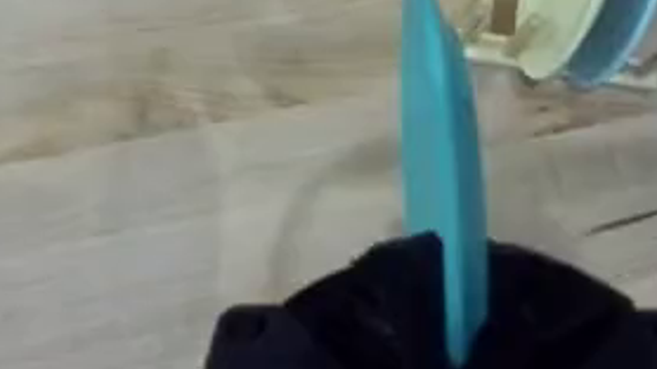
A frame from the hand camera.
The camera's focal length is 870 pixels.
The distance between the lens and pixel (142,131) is 47 centimetres.
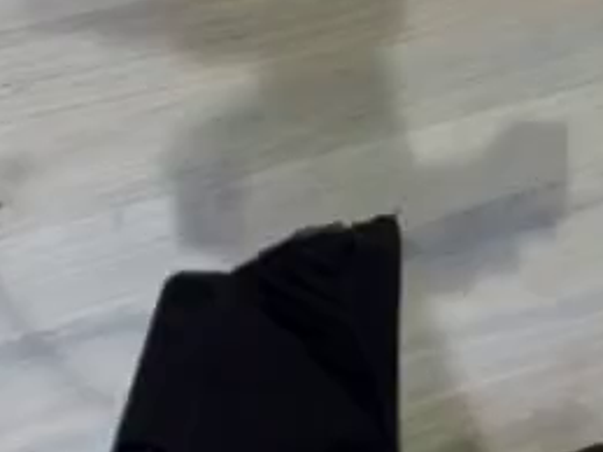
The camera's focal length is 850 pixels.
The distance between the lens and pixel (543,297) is 45 centimetres.
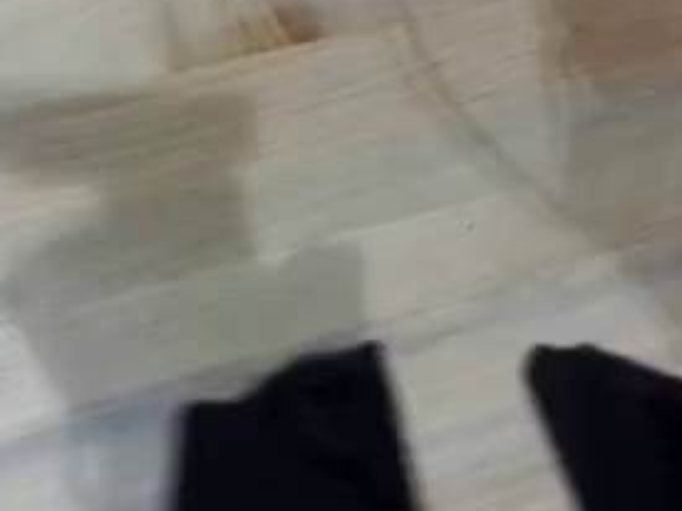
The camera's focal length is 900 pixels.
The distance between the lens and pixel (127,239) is 41 centimetres.
